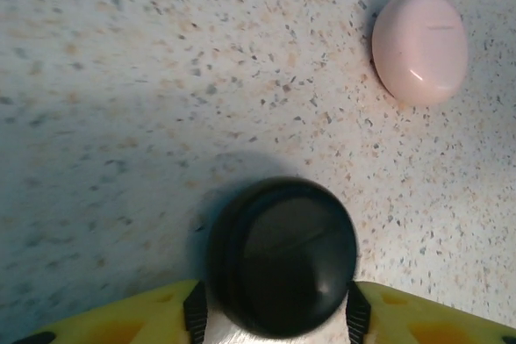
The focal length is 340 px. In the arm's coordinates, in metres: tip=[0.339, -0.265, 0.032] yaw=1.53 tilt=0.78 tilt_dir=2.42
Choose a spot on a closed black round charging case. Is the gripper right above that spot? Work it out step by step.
Closed black round charging case: pixel (283, 257)
Spot straight below the gripper: (272, 297)
Offset right in the image ≈ 0.004 m
Offset up in the image ≈ 0.011 m
Image right, in the arm's axes = (cos(yaw), sin(yaw)) = (cos(1.53), sin(1.53)) = (0.041, 0.999)
Image up, in the arm's axes = (-sin(yaw), cos(yaw)) = (-0.999, 0.041)
Move = offset right × image right + offset up × image up = 0.004 × (0.041, 0.999) + 0.011 × (-0.999, 0.041) = (-0.011, 0.004) m
Target = tip + move = (0.339, -0.265) + (-0.011, 0.004) = (0.328, -0.261) m
Length of the move = √((-0.011)² + 0.004²) = 0.012 m
Lined up (within 0.02 m)? 0.012 < 0.02, so yes
